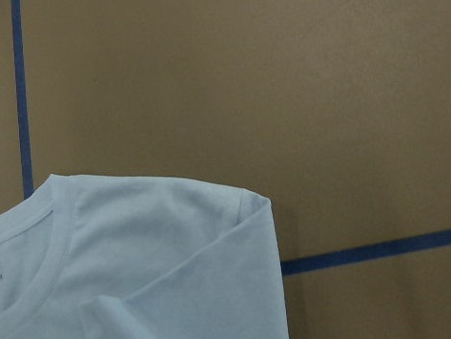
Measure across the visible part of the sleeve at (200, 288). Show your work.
Physical span ≈ 15.4 cm
Opposite edges: (83, 302), (281, 280)
Span in the image = √((281 - 83)² + (302 - 280)²) = 199 px
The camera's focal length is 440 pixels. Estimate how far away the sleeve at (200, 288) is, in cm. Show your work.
Distance from the camera = focal length × physical span / span in the image = 440 × 15.4 / 199 = 34.1 cm
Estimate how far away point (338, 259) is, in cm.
30.6
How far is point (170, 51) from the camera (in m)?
0.381
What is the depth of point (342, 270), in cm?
30.3
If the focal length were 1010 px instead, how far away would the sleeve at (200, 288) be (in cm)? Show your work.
Distance from the camera = focal length × physical span / span in the image = 1010 × 15.4 / 199 = 78.2 cm
